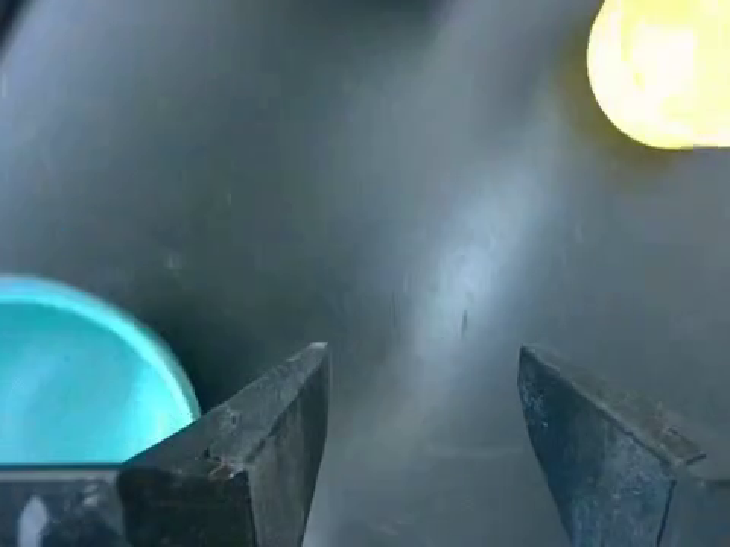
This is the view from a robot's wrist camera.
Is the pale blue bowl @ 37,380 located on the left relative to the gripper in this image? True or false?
true

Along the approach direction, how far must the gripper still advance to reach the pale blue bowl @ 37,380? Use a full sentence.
The remaining forward travel before the fingers are even with the pale blue bowl @ 37,380 is 0.109 meters.

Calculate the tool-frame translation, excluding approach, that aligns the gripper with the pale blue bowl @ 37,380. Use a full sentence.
Aligning the claw with the pale blue bowl @ 37,380 in the gripper frame takes 0.178 meters to the left and 0.073 meters down.

